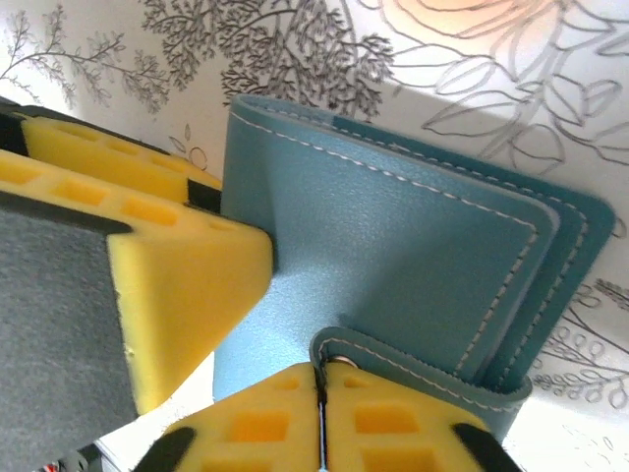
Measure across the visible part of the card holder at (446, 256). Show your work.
Actual size ≈ 6.3 cm
Opposite edges: (275, 248), (592, 261)
Apparent size = √((592 − 275)² + (261 − 248)²) = 317 px
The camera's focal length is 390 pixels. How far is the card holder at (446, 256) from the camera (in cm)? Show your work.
Distance = focal length × actual size ÷ apparent size = 390 × 6.3 ÷ 317 = 7.8 cm
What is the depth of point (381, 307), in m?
0.082
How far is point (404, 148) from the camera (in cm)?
8.0
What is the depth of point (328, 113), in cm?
8.9
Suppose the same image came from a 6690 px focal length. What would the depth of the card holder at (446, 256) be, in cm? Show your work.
Distance = focal length × actual size ÷ apparent size = 6690 × 6.3 ÷ 317 = 133.0 cm
